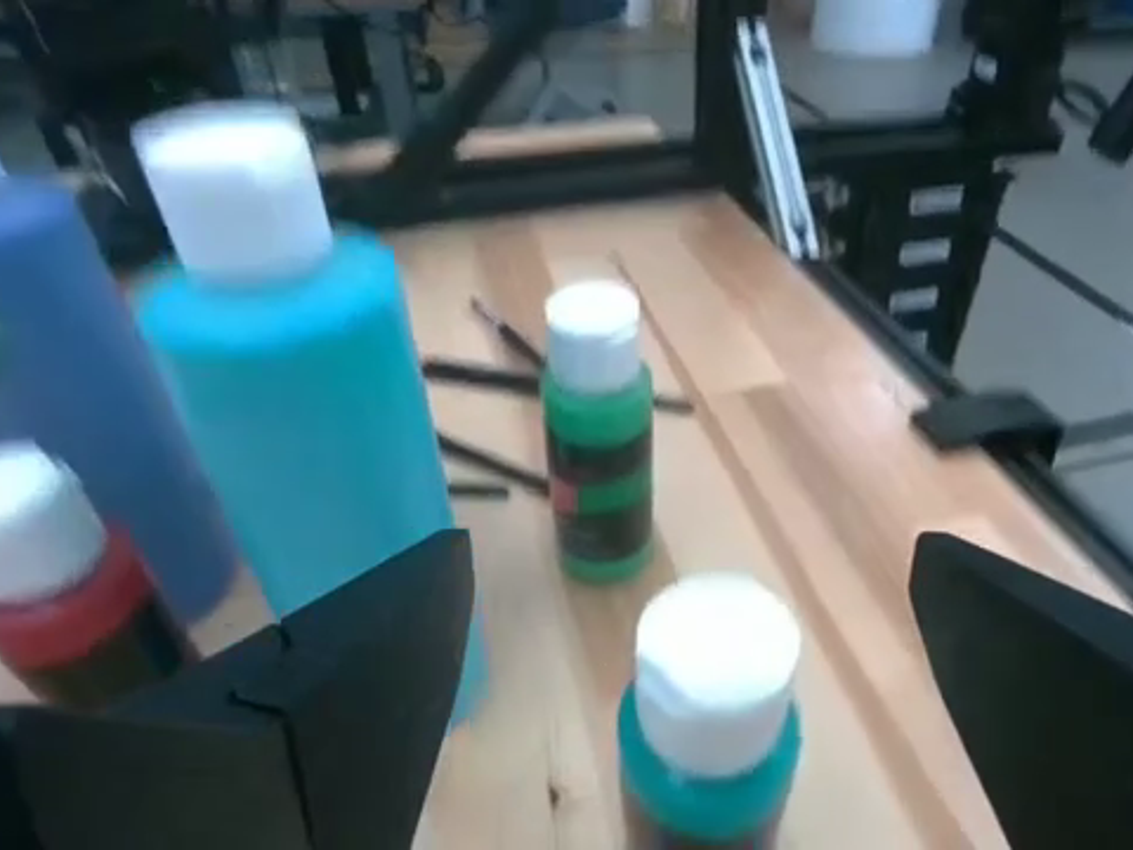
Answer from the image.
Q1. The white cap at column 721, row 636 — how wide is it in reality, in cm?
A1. ~2.5 cm.

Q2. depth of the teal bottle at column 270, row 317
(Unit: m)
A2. ~0.135 m.

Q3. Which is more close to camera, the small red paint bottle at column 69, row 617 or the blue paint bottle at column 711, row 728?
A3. The blue paint bottle.

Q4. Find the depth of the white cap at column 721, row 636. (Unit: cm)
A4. ~12.6 cm.

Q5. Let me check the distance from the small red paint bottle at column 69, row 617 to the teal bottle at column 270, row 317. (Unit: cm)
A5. ~8.9 cm.

